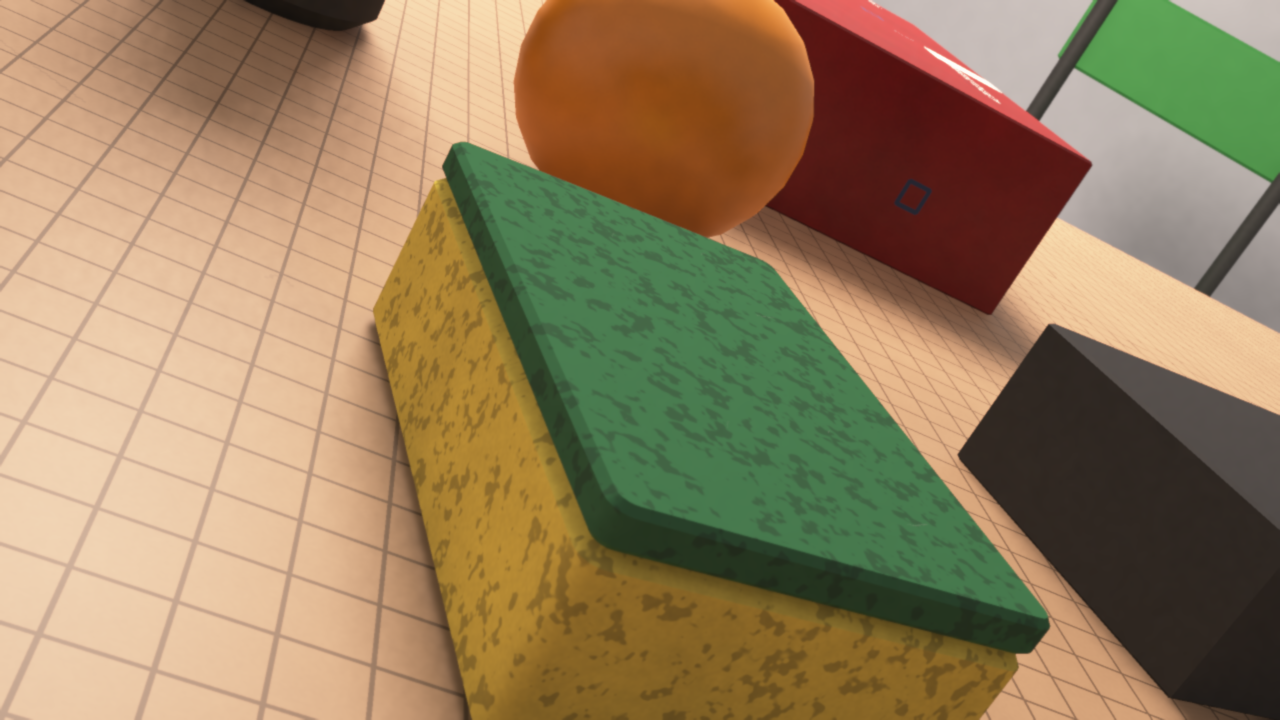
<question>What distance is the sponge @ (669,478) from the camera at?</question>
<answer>about 0.148 m</answer>
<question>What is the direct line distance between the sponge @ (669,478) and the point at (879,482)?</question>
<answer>about 0.042 m</answer>
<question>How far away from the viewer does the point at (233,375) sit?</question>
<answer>about 0.193 m</answer>
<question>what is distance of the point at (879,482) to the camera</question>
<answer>about 0.179 m</answer>
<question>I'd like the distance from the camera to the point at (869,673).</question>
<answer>about 0.161 m</answer>
